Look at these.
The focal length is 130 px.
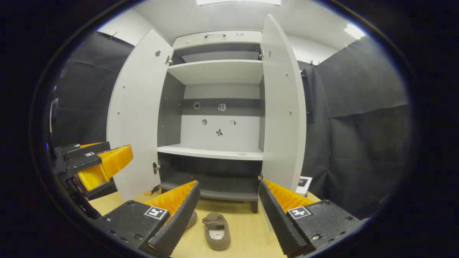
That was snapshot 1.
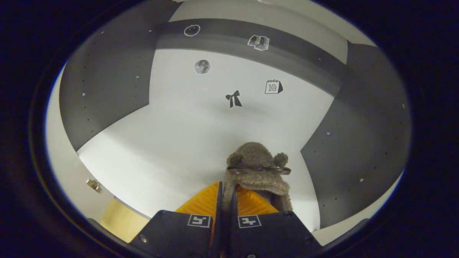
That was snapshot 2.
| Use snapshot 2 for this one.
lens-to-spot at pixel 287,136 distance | 30 cm |
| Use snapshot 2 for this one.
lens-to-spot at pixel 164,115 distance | 30 cm |
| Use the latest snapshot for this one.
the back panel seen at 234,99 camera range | 27 cm |
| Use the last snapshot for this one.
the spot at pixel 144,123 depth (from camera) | 25 cm |
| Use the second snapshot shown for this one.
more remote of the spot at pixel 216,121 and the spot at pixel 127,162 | the spot at pixel 216,121 |
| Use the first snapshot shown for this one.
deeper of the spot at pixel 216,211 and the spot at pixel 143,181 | the spot at pixel 216,211 |
